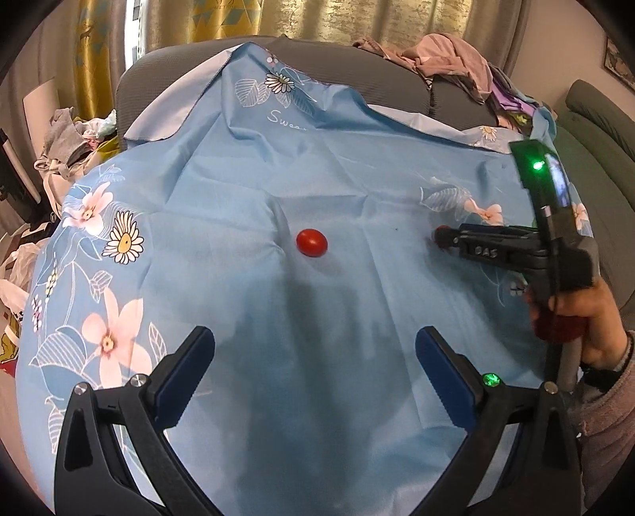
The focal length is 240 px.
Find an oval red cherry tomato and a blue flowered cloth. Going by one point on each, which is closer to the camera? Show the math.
Oval red cherry tomato: pixel (312, 242), depth ≈ 22.7 cm
Blue flowered cloth: pixel (314, 411), depth ≈ 14.5 cm
Comparison: 14.5 < 22.7
Answer: blue flowered cloth
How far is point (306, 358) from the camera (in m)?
0.164
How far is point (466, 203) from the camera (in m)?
0.303
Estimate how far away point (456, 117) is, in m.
0.503
